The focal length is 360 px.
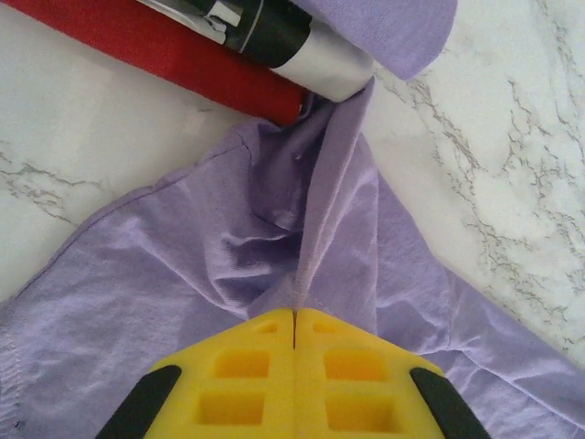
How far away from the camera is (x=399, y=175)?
19.4 cm

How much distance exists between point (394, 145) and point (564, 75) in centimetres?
13.1

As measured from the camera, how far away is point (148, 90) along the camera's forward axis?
14.7 centimetres

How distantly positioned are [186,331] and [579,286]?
10.91 inches

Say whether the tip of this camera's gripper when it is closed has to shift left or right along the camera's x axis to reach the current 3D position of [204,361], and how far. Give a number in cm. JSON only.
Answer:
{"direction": "left", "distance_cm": 1.7}

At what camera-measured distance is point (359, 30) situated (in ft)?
0.346

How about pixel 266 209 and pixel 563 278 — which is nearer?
pixel 266 209

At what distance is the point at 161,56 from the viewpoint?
0.127 metres

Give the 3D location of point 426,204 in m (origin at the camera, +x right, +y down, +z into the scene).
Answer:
(0.077, -0.008, 0.203)

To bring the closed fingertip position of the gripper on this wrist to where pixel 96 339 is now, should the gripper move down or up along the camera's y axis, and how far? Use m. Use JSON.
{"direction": "down", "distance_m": 0.024}

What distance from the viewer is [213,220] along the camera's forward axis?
6.01 inches

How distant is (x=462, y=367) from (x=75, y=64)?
26.0cm

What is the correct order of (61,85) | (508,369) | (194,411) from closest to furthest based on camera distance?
(194,411), (61,85), (508,369)

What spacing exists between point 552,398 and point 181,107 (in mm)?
313

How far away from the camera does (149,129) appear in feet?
0.491

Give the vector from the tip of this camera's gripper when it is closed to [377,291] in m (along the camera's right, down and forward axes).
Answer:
(0.045, 0.010, 0.097)

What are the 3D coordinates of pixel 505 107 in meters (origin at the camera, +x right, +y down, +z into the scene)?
(0.127, -0.066, 0.211)

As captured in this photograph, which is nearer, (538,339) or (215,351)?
(215,351)

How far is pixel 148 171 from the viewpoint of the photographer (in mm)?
152

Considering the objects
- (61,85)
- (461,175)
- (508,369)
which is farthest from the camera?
(508,369)

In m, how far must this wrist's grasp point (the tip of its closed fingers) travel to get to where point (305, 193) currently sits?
0.073

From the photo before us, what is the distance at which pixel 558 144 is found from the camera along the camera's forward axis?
23.0cm

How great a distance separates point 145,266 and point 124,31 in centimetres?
9.2

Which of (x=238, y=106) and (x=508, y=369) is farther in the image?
(x=508, y=369)

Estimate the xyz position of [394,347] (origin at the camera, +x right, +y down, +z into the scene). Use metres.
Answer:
(0.021, 0.026, 0.072)

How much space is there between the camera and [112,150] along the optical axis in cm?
14.6

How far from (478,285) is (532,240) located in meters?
0.051
